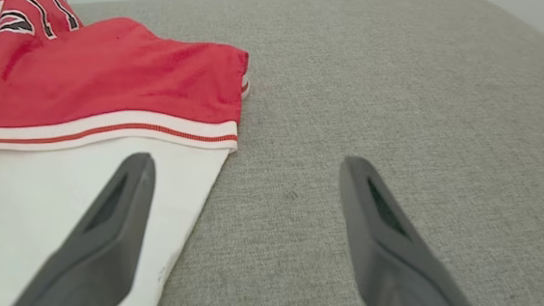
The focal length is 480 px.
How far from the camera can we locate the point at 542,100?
1.017ft

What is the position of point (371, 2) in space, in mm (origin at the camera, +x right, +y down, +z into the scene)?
(95, -143, 446)

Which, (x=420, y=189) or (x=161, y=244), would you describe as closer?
(x=161, y=244)

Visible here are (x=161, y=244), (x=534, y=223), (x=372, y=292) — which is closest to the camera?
(x=372, y=292)

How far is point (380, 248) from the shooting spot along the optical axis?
85mm

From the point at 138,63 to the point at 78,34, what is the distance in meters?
0.06

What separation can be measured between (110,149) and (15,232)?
0.179 ft

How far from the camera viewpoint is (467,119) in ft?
0.93

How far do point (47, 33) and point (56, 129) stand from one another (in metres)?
0.09

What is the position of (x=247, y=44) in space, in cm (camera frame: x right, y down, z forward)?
(-1.8, -7.8, 33.9)

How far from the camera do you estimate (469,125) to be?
27.9 centimetres

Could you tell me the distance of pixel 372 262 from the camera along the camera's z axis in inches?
3.43

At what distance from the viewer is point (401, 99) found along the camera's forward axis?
0.29 meters

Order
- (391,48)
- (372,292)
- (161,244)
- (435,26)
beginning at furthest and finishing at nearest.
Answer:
1. (435,26)
2. (391,48)
3. (161,244)
4. (372,292)

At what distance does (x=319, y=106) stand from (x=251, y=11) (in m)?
0.17

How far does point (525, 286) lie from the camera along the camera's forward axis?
202 millimetres

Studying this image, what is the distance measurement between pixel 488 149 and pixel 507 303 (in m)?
0.09

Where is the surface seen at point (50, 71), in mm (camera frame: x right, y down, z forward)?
(-118, -43, 245)

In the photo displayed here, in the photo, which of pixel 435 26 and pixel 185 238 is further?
pixel 435 26

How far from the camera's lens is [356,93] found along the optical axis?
29.5 cm

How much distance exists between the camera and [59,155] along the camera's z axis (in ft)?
0.73

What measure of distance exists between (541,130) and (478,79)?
5.9 centimetres

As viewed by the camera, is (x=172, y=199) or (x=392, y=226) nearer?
(x=392, y=226)
